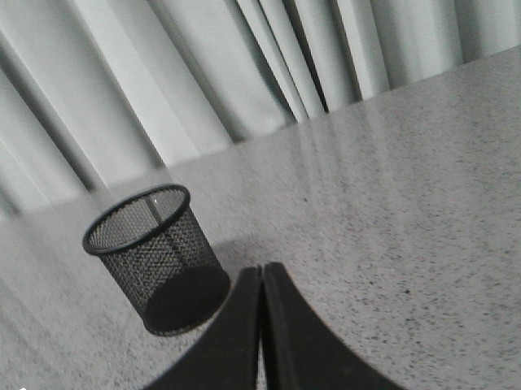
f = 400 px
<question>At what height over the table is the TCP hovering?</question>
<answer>142 millimeters</answer>
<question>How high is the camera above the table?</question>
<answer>220 millimeters</answer>
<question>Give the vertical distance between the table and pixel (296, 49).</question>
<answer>107 millimeters</answer>
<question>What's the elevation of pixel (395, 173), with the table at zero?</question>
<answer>0 millimeters</answer>
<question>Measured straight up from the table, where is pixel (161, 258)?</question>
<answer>70 millimeters</answer>
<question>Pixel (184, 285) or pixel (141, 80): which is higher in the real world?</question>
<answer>pixel (141, 80)</answer>
